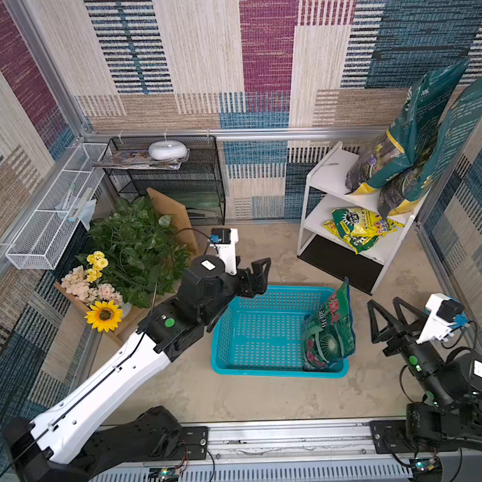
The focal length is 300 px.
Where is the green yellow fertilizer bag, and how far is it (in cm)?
(360, 229), 89.8 cm
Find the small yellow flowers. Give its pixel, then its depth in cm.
(98, 260), 71.3 cm
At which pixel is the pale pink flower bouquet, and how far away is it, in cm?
(76, 282), 75.8 cm
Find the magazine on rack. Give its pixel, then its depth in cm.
(138, 158), 91.2 cm
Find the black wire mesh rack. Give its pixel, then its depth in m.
(197, 184), 1.128 m
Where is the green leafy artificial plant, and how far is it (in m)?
(138, 245), 0.827 m
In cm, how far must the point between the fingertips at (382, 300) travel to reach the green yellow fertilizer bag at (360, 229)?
32.4
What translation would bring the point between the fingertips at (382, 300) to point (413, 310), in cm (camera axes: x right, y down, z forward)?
5.8, 1.9, -1.0
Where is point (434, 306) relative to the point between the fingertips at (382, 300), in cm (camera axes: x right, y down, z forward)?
5.1, -0.6, -9.8
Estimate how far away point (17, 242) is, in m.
0.662
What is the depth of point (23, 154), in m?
0.726
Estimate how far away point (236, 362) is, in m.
0.877
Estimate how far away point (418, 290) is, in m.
1.025
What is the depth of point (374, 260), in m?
0.899
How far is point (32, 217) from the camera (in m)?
0.705
